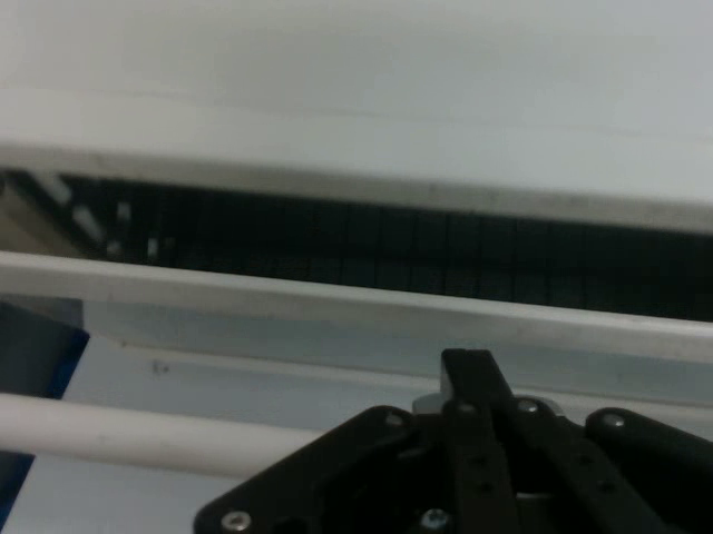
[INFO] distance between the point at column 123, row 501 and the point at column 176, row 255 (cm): 16.9
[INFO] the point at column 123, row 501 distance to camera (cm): 45.5
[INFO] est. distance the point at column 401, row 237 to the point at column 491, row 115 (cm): 27.9
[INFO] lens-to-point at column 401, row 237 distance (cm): 48.7
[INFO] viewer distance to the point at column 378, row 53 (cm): 22.0
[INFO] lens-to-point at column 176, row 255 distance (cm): 45.4
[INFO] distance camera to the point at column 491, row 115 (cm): 20.9
